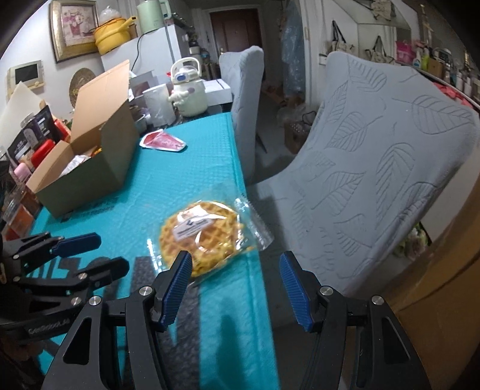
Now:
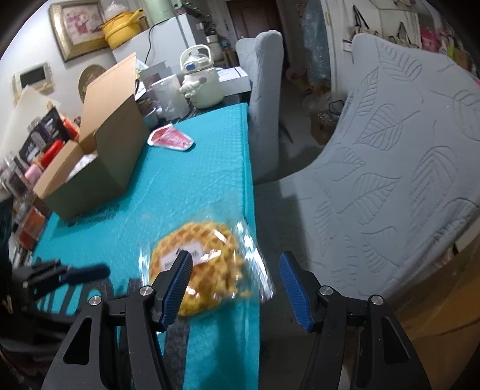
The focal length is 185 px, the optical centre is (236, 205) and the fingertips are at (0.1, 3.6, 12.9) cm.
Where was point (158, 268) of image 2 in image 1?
[170, 239]
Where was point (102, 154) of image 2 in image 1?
[104, 149]
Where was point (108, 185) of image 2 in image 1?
[106, 180]
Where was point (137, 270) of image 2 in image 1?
[143, 249]
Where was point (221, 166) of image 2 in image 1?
[213, 163]
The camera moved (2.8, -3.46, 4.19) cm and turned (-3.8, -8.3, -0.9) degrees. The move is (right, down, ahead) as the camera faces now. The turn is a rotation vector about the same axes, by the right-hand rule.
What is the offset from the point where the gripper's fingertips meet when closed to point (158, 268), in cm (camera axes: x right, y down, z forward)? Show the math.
Same point in image 1: (170, 239)
Lens distortion: too large to triangulate
Depth by eye ≈ 14.3 cm
Right of the camera ≈ -6.7 cm
Down from the camera ≈ 5.5 cm
Offset = (right, down, depth) - fingertips = (-6.7, 5.5, 14.3) - (0.1, 3.6, 12.9) = (-6.8, 1.9, 1.4) cm
Between the fingers? no
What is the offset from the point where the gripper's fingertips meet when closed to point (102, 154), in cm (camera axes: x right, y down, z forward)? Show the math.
Same point in image 1: (104, 149)
Lens distortion: too large to triangulate
Depth by eye ≈ 23.1 cm
Right of the camera ≈ -21.4 cm
Down from the camera ≈ -8.1 cm
Offset = (right, down, depth) - fingertips = (-21.4, -8.1, 23.1) - (0.1, 3.6, 12.9) = (-21.5, -11.7, 10.2) cm
Between the fingers? no
